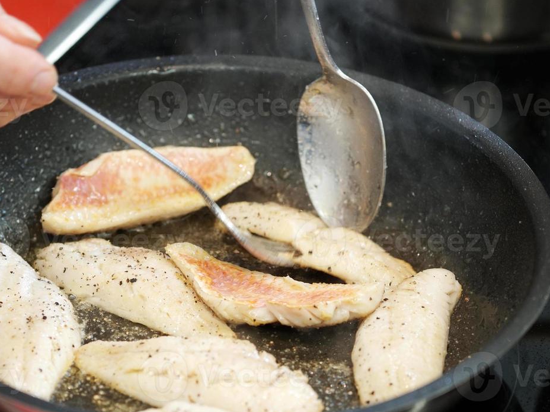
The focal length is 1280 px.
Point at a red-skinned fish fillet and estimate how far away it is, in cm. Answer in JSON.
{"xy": [271, 293], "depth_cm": 56.4}
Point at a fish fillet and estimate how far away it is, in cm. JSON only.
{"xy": [203, 376], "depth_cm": 52.1}
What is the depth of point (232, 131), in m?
0.67
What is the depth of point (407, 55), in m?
0.72
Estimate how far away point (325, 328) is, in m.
0.57
